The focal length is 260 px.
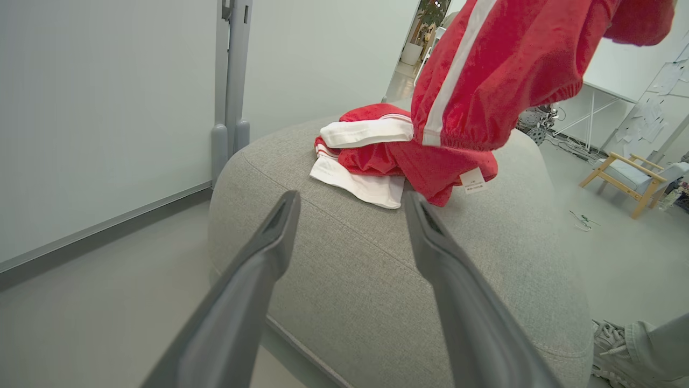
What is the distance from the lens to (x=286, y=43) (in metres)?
0.68

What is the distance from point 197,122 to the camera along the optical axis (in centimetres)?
57.8

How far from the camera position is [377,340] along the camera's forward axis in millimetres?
300

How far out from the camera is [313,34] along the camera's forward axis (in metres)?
0.74

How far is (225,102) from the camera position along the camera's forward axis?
24.66 inches

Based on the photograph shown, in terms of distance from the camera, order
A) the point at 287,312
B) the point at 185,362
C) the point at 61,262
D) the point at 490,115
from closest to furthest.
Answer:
1. the point at 185,362
2. the point at 490,115
3. the point at 287,312
4. the point at 61,262

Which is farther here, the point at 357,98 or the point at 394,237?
the point at 357,98

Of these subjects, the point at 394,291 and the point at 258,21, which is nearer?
the point at 394,291

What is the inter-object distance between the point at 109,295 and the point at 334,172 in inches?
19.32

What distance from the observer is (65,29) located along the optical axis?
329 mm

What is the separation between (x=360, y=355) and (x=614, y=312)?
151.7 cm

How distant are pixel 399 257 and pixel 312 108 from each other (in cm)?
74.4

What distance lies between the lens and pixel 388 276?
29.2cm

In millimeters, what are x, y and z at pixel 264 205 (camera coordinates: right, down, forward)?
(-107, 26, 350)

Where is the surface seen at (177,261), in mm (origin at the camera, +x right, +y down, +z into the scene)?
(-363, 163, 561)

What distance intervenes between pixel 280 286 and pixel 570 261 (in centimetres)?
40.3

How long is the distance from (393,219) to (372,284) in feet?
0.26

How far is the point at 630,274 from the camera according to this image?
143.2cm

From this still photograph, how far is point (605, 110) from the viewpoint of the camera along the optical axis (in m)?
2.81

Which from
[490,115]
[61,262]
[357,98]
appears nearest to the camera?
[490,115]

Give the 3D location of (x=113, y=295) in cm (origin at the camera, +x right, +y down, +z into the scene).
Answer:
(-43.1, 20.3, 46.8)

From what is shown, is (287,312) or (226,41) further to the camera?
(226,41)

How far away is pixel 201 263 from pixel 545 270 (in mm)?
621
